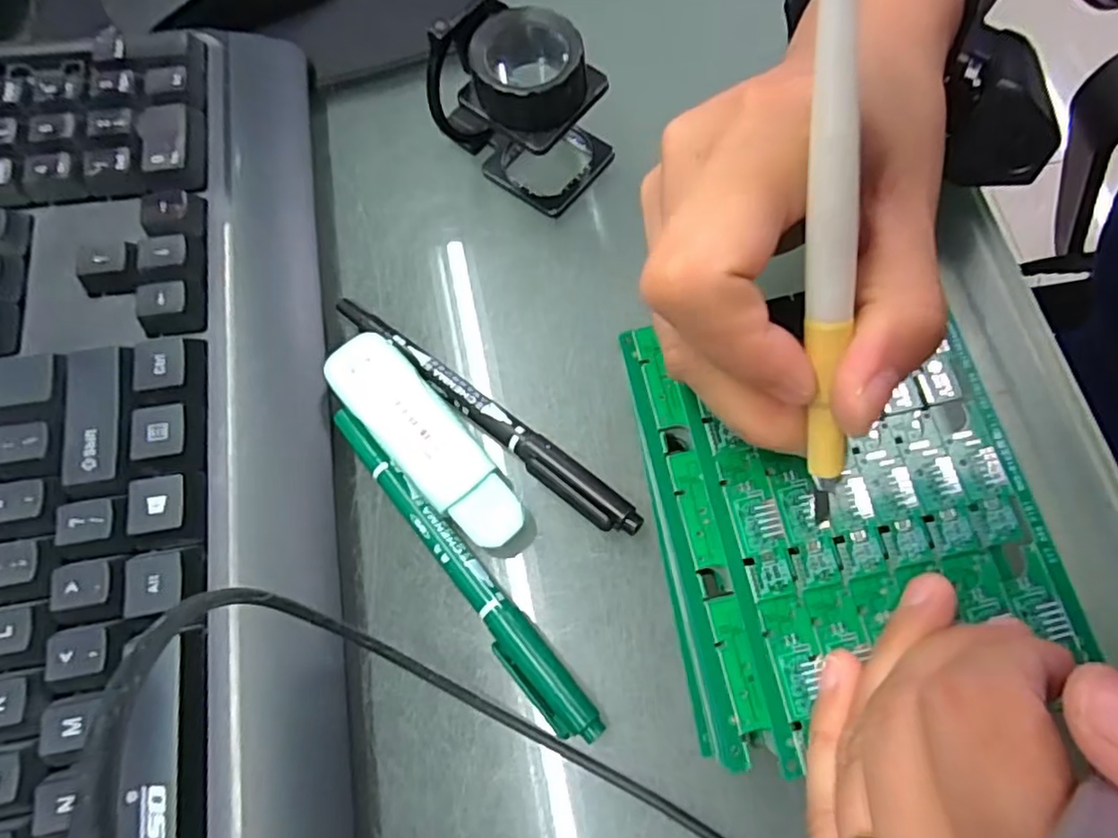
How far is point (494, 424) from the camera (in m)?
0.22
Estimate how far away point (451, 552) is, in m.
0.21
